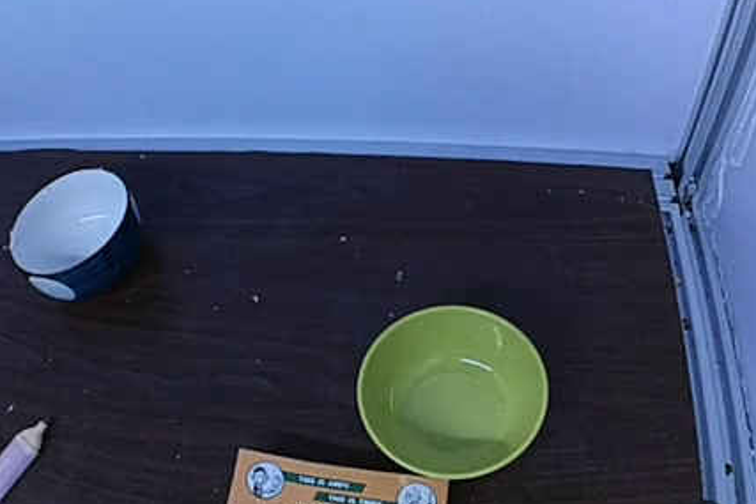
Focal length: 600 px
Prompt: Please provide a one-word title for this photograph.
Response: Tableware

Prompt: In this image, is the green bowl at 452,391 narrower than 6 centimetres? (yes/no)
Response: no

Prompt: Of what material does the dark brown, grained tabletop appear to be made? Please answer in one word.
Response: Wood

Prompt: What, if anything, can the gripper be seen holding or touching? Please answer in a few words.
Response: Nothing; no gripper is visible

